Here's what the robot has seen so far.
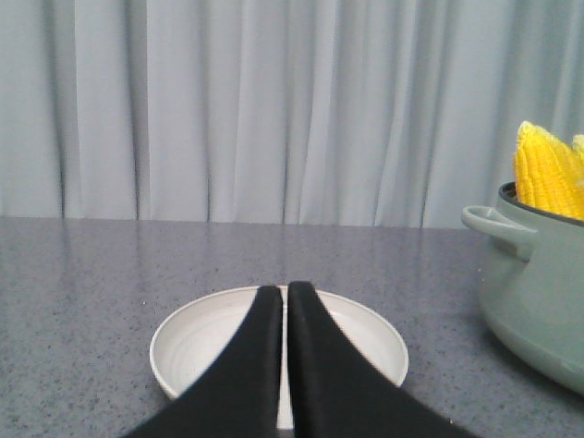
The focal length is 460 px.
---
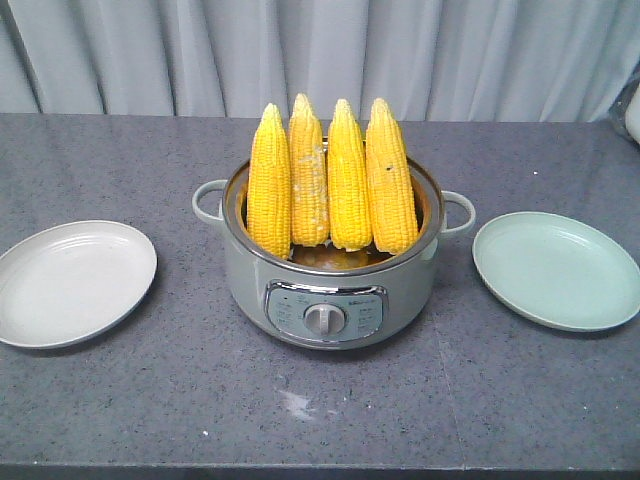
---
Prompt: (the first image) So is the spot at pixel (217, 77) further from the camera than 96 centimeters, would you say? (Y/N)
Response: N

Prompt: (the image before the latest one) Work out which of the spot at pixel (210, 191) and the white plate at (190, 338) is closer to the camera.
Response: white plate at (190, 338)

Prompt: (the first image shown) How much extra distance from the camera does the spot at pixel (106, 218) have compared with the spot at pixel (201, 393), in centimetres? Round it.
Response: 70

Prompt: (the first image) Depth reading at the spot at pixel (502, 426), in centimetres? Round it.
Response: 32

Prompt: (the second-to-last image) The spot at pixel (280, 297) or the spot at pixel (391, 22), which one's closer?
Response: spot at pixel (280, 297)

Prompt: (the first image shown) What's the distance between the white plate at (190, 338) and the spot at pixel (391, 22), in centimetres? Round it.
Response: 57

